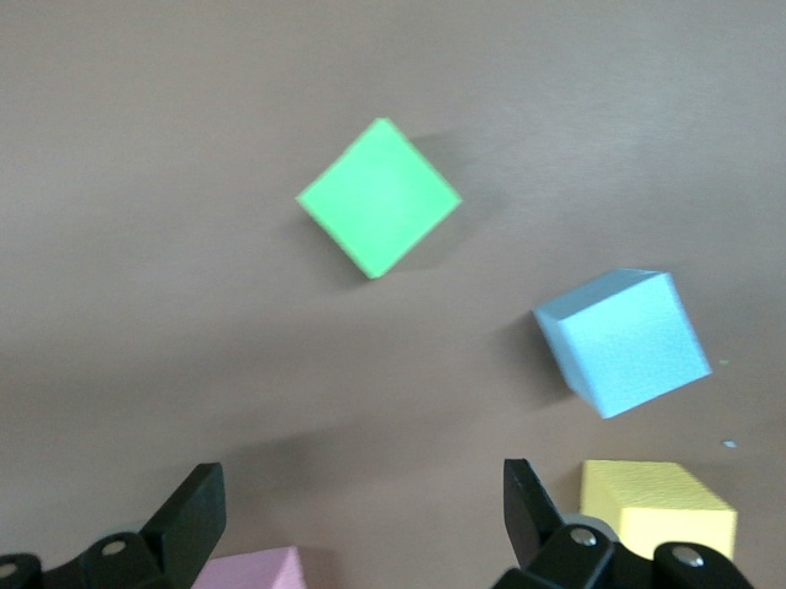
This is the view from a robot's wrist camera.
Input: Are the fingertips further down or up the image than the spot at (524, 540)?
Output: Up
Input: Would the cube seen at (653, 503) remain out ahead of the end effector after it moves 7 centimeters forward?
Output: Yes
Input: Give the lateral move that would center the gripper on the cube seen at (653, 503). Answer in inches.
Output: 6.2 inches right
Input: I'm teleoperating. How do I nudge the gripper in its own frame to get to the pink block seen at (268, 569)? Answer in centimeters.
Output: 7.1 centimeters left, 13.5 centimeters down and 12.9 centimeters forward
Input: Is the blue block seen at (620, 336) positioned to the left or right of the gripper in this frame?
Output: Right
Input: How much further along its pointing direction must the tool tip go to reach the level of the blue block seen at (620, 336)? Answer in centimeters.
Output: Around 8.8 centimeters
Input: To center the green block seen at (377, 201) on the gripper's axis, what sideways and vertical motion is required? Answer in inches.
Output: 0.1 inches right and 3.9 inches up
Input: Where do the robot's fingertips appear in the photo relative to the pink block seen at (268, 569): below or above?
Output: Above
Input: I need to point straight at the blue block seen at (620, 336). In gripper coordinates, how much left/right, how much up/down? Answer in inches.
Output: 5.1 inches right and 1.1 inches up
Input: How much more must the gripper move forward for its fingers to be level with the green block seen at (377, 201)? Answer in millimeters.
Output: Around 97 millimeters
